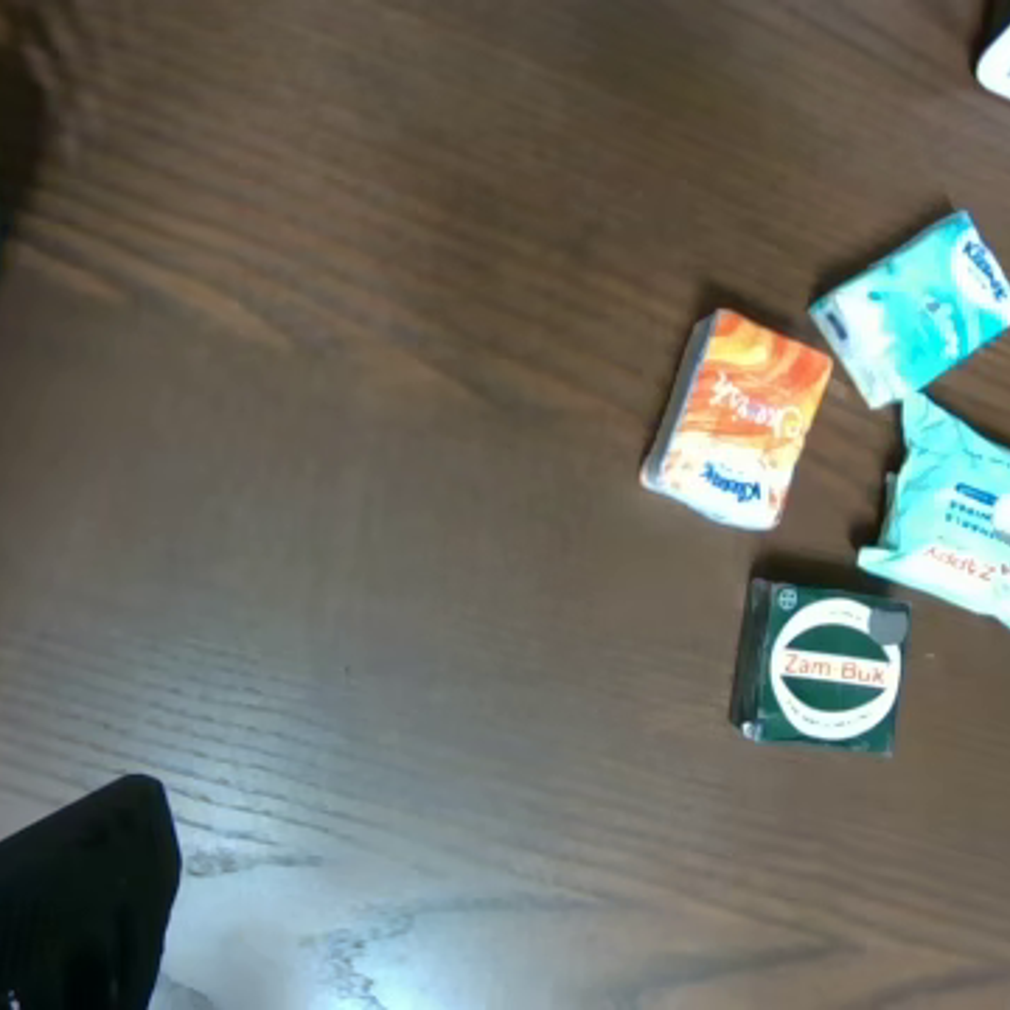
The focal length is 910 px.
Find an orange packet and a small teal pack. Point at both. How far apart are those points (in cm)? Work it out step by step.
Orange packet: at (750, 388), depth ~ 35.1 cm
Small teal pack: at (907, 321), depth ~ 36.7 cm
Offset in the image plane ~ 7.2 cm
Depth offset = 36.7 - 35.1 = 1.6 cm
Straight-line distance = sqrt(offset in the image plane**2 + depth offset**2) = sqrt(7.2**2 + 1.6**2) = 7.4 cm
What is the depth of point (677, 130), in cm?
37.8
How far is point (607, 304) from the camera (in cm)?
36.9
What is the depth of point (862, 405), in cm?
39.2
